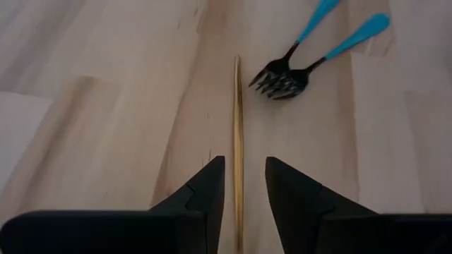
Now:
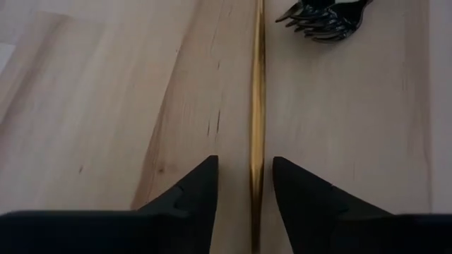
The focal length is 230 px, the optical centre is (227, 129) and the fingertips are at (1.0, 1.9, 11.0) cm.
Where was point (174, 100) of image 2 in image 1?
[176, 141]
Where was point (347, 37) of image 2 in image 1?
[298, 95]
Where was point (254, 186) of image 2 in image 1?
[237, 207]
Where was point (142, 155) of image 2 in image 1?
[153, 183]
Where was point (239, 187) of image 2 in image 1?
[226, 208]
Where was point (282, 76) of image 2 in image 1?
[254, 126]
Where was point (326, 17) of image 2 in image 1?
[283, 80]
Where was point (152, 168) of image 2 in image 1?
[161, 193]
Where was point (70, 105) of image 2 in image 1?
[97, 145]
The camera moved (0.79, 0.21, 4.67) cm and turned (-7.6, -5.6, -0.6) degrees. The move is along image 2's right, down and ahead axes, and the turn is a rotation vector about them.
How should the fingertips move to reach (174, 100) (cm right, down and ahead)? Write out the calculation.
In image 1: (176, 141)
Lens distortion: small
With the camera's turn undone = (176, 141) rotated by (7.6, 5.6, 0.6) degrees = (199, 110)
Shift in x = 199 - 174 = 25 px
Pixels from centre = 199 - 227 = -28 px
Depth = (focal length * move right - pixels from centre * move ahead) / shift = (230 * 0.79 - (-28) * 4.67) / 25 = (181.7 - (-130.76)) / 25 = 312.46 / 25 = 12.5 cm
Right of the camera = (x - centre x) * depth / focal length = (174 - 227) * 12.5 / 230 = -2.9 cm
Down from the camera = (y - centre y) * depth / focal length = (100 - 129) * 12.5 / 230 = -1.6 cm
From the fingertips = (right, down, depth) - fingertips = (-2.9, -1.6, 12.5) - (1.0, 1.9, 11.0) = (-3.9, -3.5, 1.5) cm
Would the fingertips close on that exact spot? no
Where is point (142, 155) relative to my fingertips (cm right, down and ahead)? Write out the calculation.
In image 1: (153, 183)
Lens distortion: small
With the camera's turn undone = (153, 183) rotated by (7.6, 5.6, 0.6) degrees = (178, 150)
Shift in x = 178 - 142 = 36 px
Pixels from centre = 178 - 227 = -49 px
Depth = (focal length * move right - pixels from centre * move ahead) / shift = (230 * 0.79 - (-49) * 4.67) / 36 = (181.7 - (-228.83)) / 36 = 410.53 / 36 = 11.4 cm
Right of the camera = (x - centre x) * depth / focal length = (142 - 227) * 11.4 / 230 = -4.2 cm
Down from the camera = (y - centre y) * depth / focal length = (155 - 129) * 11.4 / 230 = 1.3 cm
From the fingertips = (right, down, depth) - fingertips = (-4.2, 1.3, 11.4) - (1.0, 1.9, 11.0) = (-5.2, -0.6, 0.4) cm
Would the fingertips close on that exact spot? no
